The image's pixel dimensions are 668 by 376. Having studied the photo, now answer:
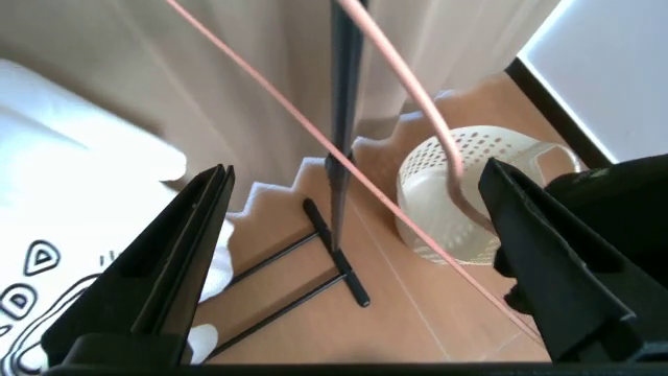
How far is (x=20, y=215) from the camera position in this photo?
0.931 feet

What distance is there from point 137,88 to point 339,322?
0.87 m

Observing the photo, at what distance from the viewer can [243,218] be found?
3.851ft

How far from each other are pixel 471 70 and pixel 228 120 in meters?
0.92

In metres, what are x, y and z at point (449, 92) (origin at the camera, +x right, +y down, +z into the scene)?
(0.487, -0.387, 1.377)

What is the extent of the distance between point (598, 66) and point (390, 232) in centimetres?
83.1

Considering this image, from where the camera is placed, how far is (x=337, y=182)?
40.9 centimetres

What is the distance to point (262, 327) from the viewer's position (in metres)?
1.07

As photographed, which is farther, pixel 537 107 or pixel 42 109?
pixel 537 107

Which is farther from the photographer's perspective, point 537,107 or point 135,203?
point 537,107

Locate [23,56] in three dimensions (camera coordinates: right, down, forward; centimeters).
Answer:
(-31.1, -13.4, 34.8)

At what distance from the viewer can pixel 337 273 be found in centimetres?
111.4

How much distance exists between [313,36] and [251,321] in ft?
2.78

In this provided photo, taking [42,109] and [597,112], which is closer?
[42,109]

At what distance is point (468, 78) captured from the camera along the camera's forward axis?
1.28 metres

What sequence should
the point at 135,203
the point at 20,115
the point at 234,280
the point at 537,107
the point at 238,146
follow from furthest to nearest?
1. the point at 537,107
2. the point at 234,280
3. the point at 238,146
4. the point at 135,203
5. the point at 20,115

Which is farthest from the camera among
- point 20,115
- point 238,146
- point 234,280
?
point 234,280

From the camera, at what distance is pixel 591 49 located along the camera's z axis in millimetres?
1046

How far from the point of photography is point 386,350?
1.05 meters

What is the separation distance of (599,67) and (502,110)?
34.3 cm

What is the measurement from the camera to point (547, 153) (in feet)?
2.93

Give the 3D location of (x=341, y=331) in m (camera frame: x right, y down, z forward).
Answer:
(0.040, 0.452, 1.068)

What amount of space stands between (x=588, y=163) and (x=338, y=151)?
132.0 centimetres
